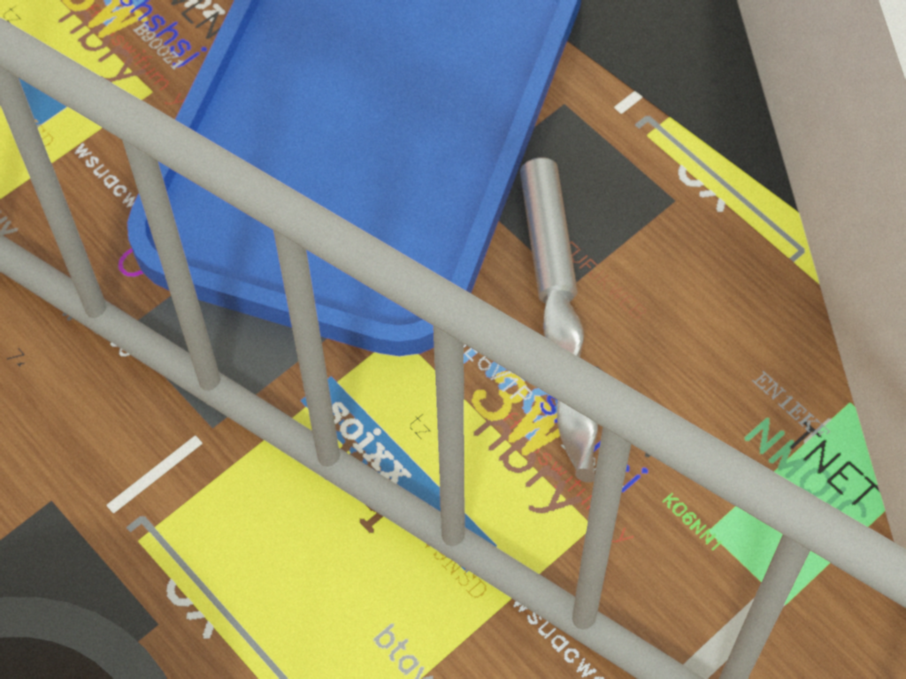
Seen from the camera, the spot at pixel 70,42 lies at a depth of 61.7 cm.
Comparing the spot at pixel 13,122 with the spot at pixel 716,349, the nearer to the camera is the spot at pixel 13,122.
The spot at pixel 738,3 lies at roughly 62.1 cm from the camera.
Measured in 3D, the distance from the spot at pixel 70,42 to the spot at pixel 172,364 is 14.3 cm.
